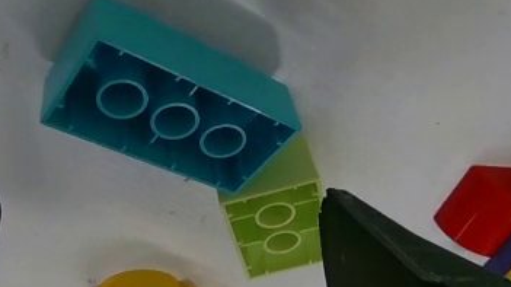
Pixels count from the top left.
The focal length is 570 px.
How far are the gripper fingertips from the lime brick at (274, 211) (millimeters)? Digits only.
53
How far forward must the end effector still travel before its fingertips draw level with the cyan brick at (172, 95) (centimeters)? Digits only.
2.0
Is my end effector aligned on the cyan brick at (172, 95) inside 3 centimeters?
Yes
